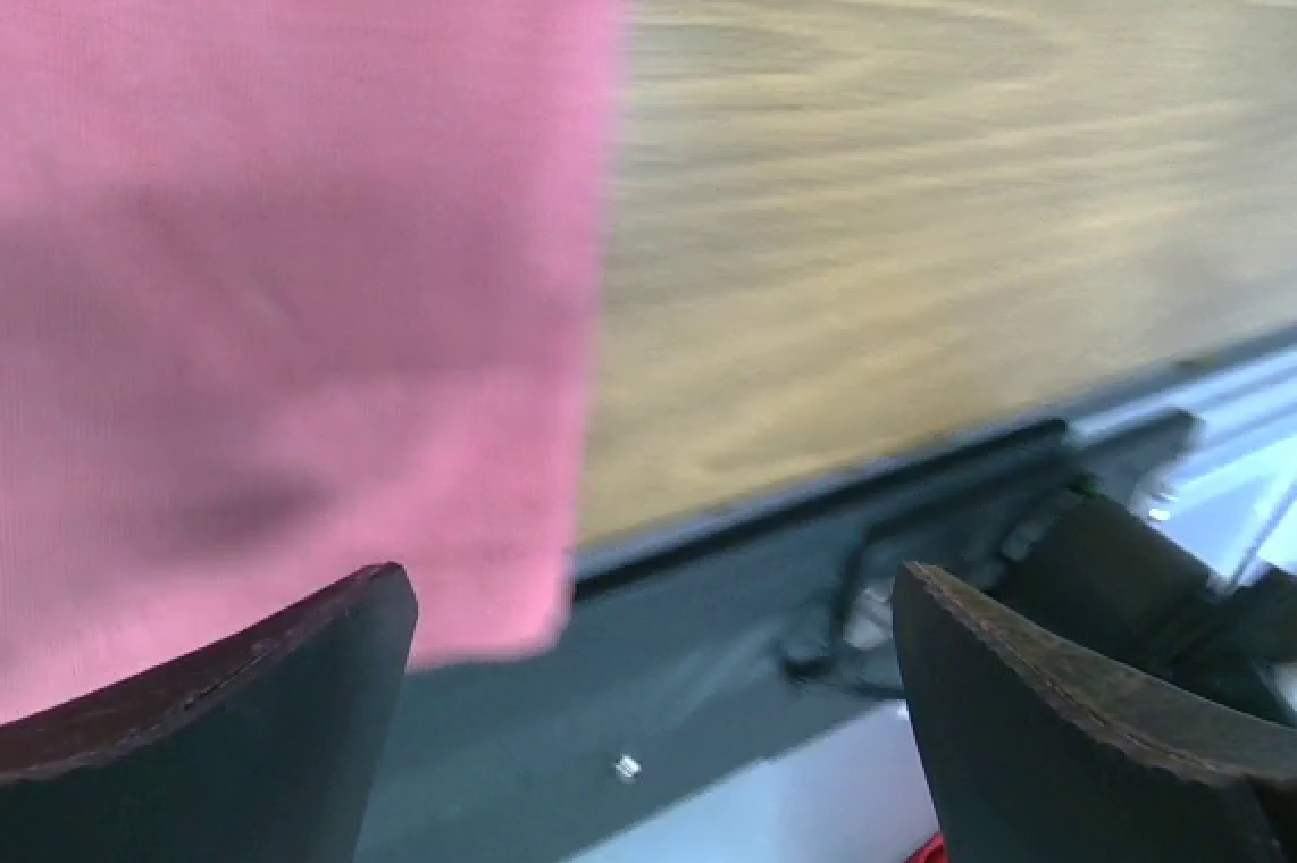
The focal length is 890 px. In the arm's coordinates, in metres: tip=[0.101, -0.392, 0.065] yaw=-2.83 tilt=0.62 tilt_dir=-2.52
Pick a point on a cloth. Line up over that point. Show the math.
Cloth: at (278, 173)
Where the gripper would land: (503, 419)
Gap right in the picture ~ -0.028 m
Gap up in the picture ~ 0.059 m
Picture right, in the arm's axes = (cos(yaw), sin(yaw)) = (cos(-2.83), sin(-2.83)) = (-0.952, -0.307)
Picture up, in the arm's axes = (-sin(yaw), cos(yaw)) = (0.307, -0.952)
Move = gap right * picture right + gap up * picture up = -0.028 * (-0.952, -0.307) + 0.059 * (0.307, -0.952) = (0.045, -0.048) m
New position = tip + move = (0.101, -0.392) + (0.045, -0.048) = (0.146, -0.440) m
Length of the move = sqrt(0.045**2 + (-0.048)**2) = 0.066 m
Lined up before the move (within 0.02 m)? 0.066 >= 0.02, so no
